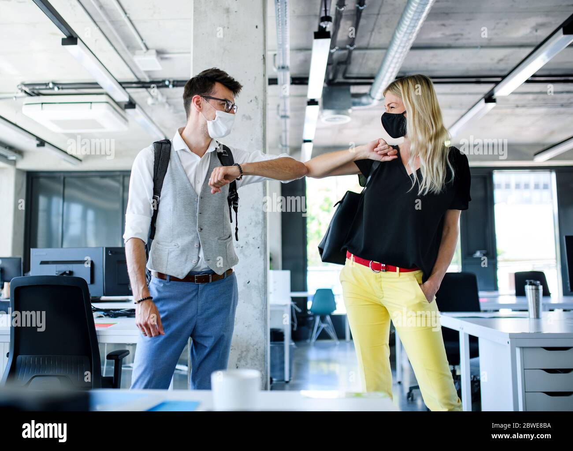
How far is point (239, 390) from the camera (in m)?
0.633
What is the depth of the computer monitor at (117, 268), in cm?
338.3
